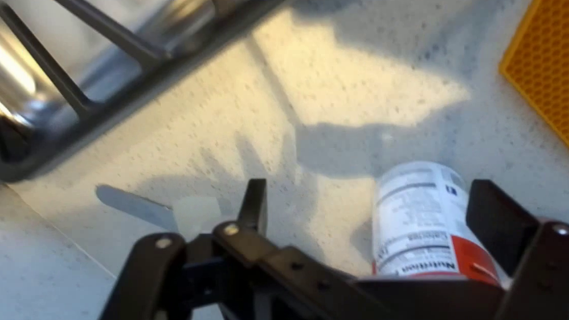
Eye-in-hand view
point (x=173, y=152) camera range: 32.8 cm
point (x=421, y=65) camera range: 24.4 cm
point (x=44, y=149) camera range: 31.6 cm
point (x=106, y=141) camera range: 33.6 cm
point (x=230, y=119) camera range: 29.7 cm
